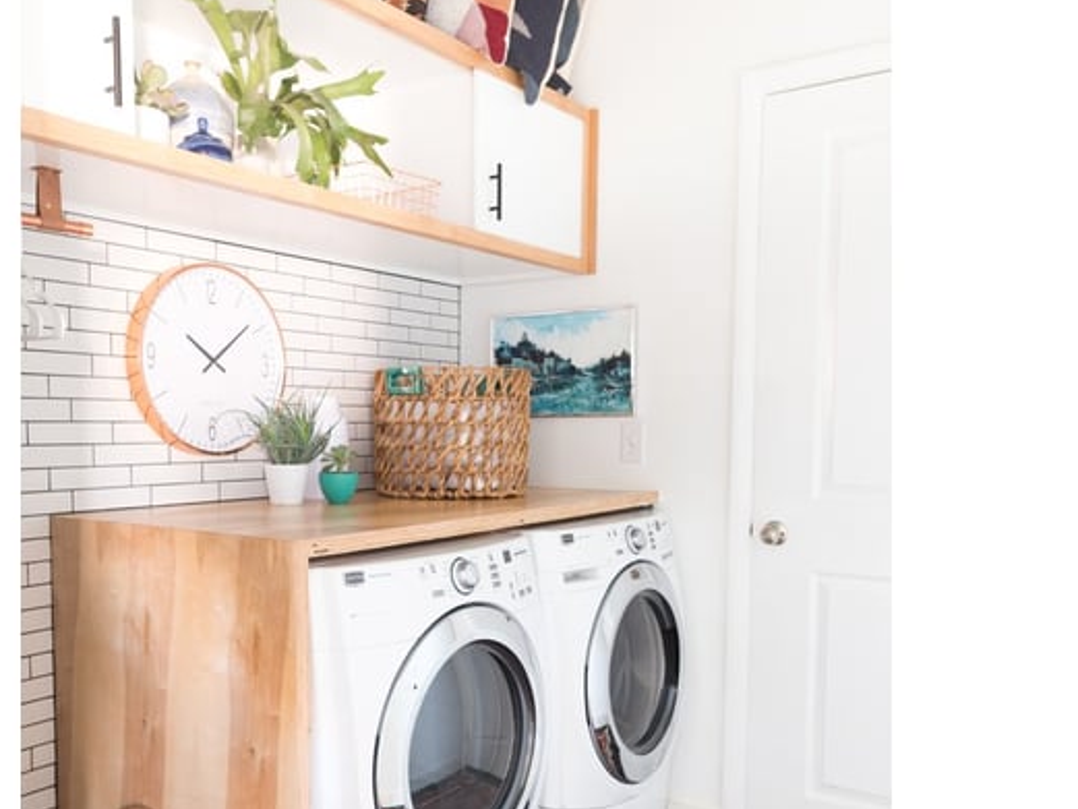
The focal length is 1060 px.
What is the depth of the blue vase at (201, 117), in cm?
184.4
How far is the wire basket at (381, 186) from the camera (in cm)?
236.9
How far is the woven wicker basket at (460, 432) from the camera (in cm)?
233.8
